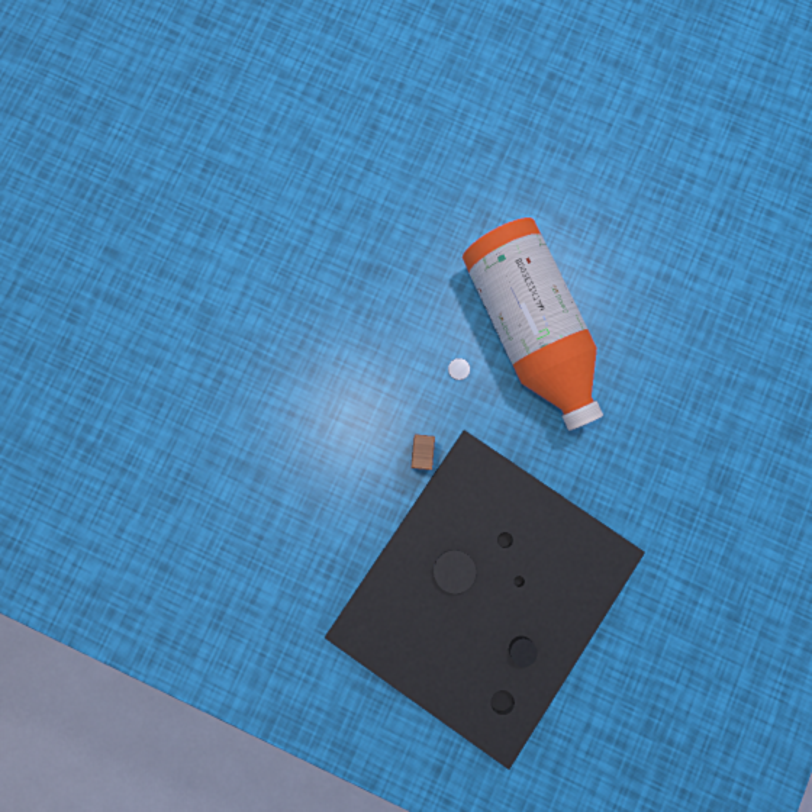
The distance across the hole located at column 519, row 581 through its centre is 0.9 cm.
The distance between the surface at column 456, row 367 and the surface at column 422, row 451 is 9.5 cm.
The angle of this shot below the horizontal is 84°.
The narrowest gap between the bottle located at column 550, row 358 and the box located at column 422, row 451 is 8.6 cm.
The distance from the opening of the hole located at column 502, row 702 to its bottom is 0.9 cm.
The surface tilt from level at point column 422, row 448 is 0°.
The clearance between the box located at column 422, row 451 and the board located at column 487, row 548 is 0.5 cm.
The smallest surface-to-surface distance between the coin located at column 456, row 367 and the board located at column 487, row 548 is 4.5 cm.
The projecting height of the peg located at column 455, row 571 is 0.8 cm.
